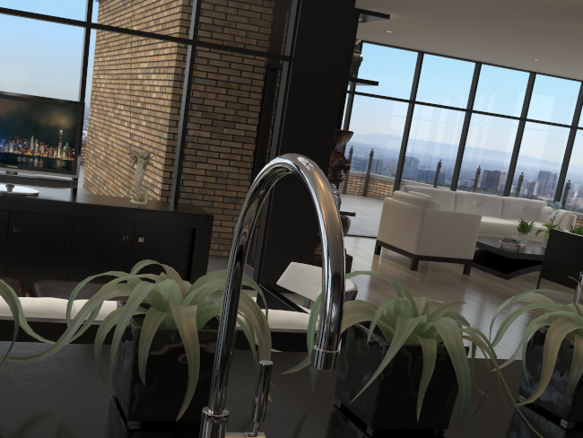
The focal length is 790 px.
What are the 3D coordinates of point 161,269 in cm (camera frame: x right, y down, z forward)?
(-101, 39, 615)

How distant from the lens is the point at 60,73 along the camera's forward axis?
6.32 meters

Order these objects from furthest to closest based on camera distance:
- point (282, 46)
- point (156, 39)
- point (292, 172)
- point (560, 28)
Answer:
1. point (560, 28)
2. point (282, 46)
3. point (156, 39)
4. point (292, 172)

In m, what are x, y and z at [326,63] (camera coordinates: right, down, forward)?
(0.29, -1.32, 7.04)

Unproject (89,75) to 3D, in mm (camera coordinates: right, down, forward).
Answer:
(-1616, -1135, 6405)

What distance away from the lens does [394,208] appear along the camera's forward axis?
10.1 meters

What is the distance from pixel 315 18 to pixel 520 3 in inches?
68.8

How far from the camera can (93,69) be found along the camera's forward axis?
21.0 feet

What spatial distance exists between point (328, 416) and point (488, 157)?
38.9ft

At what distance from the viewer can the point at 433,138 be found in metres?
12.3

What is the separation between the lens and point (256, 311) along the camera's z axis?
3.59ft

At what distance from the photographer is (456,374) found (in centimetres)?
125

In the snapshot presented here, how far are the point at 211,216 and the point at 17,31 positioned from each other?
204 cm

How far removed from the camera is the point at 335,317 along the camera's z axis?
2.15 feet

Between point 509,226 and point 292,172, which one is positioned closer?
point 292,172

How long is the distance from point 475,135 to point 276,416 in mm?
11761

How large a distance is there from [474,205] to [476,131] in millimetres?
1145

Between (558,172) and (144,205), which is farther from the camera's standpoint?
(558,172)

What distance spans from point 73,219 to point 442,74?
7646mm

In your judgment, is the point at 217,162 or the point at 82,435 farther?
the point at 217,162

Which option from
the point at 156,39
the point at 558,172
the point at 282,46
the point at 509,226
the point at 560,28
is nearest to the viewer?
the point at 156,39

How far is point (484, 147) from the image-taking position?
41.4 ft

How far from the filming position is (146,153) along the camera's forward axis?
6.15m
